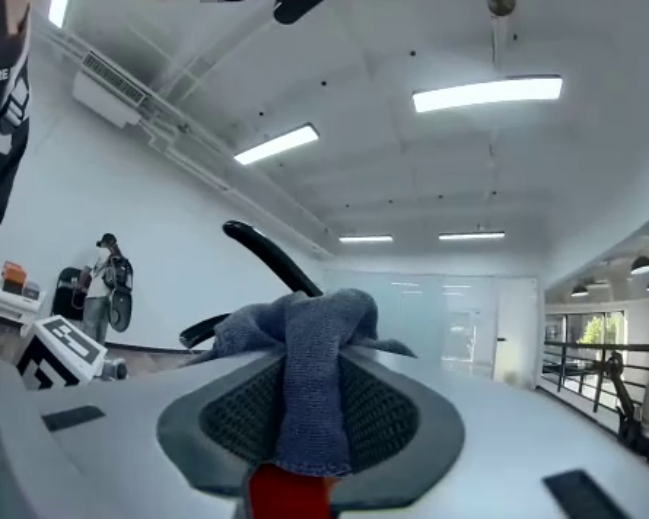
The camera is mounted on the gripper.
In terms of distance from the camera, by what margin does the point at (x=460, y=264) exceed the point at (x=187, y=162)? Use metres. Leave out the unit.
1.8
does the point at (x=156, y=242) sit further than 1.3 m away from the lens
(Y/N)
Y
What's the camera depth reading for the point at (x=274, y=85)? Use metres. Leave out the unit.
2.2
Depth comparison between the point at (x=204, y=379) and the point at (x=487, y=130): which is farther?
point at (x=487, y=130)
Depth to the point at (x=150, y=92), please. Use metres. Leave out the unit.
1.7
